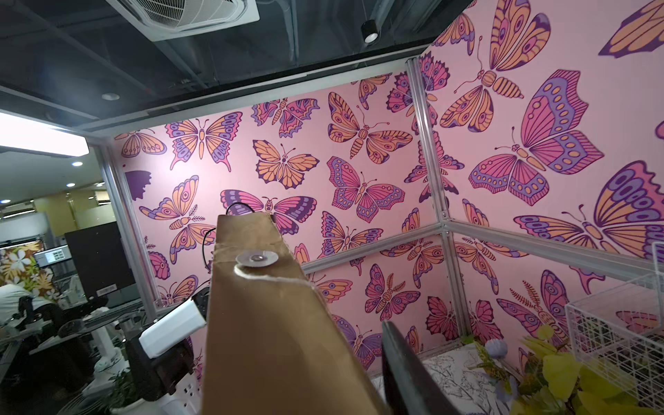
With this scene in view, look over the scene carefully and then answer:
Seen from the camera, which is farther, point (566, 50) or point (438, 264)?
point (438, 264)

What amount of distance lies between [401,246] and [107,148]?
100.1 cm

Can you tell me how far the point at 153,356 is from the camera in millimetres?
458

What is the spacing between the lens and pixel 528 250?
1.698ft

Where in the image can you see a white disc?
(256,258)

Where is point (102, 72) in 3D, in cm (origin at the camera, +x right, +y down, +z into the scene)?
(-220.9, -120.7, 229.5)

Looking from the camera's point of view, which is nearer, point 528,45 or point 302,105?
point 528,45

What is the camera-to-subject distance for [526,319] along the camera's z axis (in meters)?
0.615

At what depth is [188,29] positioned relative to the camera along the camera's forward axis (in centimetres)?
189.6

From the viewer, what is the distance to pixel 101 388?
106.2 cm

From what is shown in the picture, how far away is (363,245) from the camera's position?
82.6cm

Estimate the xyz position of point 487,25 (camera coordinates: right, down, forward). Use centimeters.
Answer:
(36.5, -37.4, 52.4)

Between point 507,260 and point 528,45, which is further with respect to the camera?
point 507,260

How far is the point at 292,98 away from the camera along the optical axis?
0.783m

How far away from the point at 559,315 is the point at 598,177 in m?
0.310

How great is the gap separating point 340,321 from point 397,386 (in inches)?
33.21

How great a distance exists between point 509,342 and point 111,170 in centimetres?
129.7

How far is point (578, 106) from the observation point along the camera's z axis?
403 millimetres
